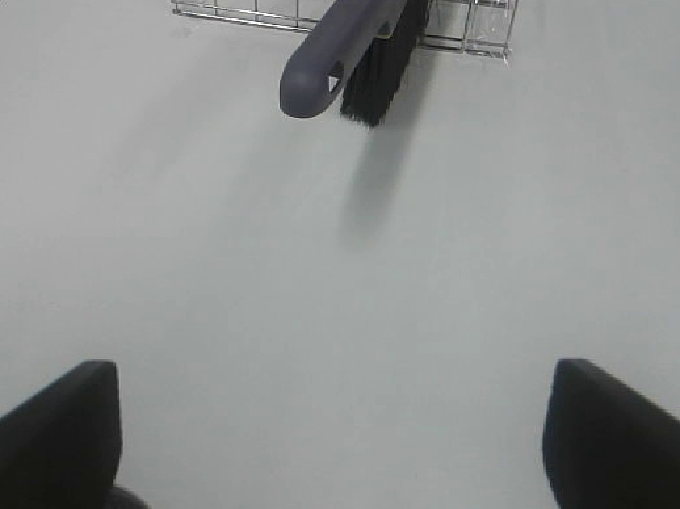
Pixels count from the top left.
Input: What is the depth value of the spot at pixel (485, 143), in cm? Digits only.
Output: 49.6
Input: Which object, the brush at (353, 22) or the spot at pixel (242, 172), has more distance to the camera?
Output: spot at pixel (242, 172)
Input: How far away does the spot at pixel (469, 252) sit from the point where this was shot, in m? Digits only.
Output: 0.430
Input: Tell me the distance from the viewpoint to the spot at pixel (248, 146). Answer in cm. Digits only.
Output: 48.2
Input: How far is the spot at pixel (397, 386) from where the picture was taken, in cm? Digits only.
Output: 37.0
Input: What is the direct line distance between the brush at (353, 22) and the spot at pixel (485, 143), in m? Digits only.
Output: 0.173
